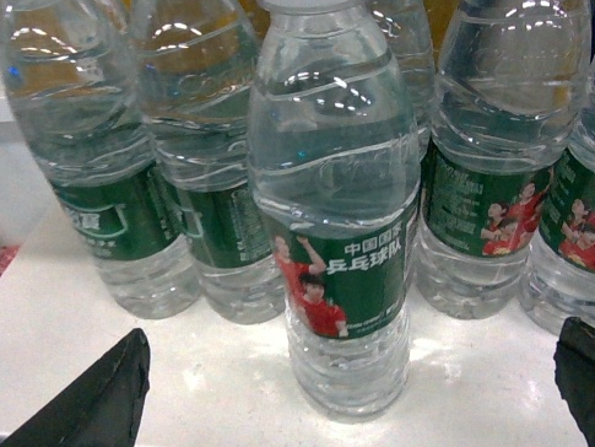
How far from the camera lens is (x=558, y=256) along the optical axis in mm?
247

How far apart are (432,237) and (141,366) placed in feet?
0.653

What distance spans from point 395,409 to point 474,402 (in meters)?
0.042

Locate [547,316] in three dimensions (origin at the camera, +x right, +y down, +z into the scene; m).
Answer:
(0.145, 0.054, 0.279)

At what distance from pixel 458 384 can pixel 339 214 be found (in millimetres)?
168

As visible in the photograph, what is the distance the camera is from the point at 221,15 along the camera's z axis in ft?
0.645

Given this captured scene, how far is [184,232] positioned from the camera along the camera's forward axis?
0.855ft

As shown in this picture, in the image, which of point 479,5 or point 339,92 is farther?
point 479,5

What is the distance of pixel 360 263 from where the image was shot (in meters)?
0.160

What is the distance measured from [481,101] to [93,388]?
0.182 metres

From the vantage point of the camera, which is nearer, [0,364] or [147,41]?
[147,41]

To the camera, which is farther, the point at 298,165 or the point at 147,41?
the point at 147,41

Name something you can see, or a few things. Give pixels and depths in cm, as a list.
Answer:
- green label (366, 283): 16.7 cm

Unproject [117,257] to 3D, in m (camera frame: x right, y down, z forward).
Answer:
(-0.101, 0.019, 0.275)

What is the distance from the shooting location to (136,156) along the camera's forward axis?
24.0 cm

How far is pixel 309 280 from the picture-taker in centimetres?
16.9

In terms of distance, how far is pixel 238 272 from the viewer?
0.268 m

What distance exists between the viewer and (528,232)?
0.807ft
